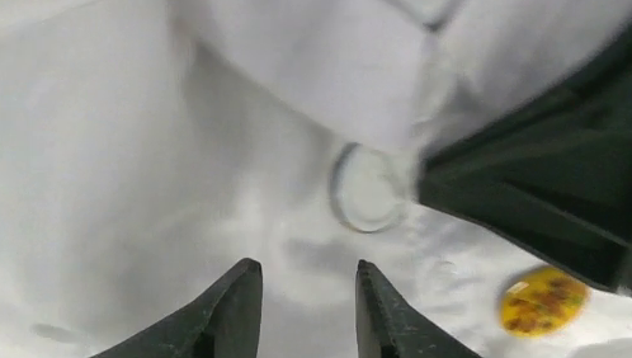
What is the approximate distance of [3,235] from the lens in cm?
14.3

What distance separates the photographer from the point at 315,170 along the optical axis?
20.9cm

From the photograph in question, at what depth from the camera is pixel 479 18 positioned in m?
0.20

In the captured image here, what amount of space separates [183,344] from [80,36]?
87 mm

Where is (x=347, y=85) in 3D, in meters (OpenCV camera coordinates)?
(0.010, -0.031, 0.182)

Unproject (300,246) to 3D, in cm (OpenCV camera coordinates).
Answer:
(-0.6, 2.6, 20.6)

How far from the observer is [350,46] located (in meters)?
0.18

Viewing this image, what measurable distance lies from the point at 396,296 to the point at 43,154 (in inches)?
3.70

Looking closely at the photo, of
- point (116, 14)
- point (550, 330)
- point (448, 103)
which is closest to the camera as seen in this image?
point (116, 14)

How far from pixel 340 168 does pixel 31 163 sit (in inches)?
4.36

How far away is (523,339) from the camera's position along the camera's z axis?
25.7 centimetres

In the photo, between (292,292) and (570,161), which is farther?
(292,292)

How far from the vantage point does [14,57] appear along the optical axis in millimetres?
134

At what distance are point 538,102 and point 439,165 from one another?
41 mm

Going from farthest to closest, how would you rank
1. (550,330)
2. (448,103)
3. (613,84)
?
(550,330)
(448,103)
(613,84)

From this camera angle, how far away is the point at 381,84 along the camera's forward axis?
18.7cm

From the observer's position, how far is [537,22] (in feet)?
0.74

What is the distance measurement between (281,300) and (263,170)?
0.157ft

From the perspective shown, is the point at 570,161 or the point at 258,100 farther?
the point at 258,100

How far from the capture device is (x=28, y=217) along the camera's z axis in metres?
0.14

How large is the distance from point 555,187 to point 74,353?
15.8 centimetres

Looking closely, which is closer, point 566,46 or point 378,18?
point 378,18

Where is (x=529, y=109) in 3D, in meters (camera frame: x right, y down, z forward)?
(0.073, -0.024, 0.187)
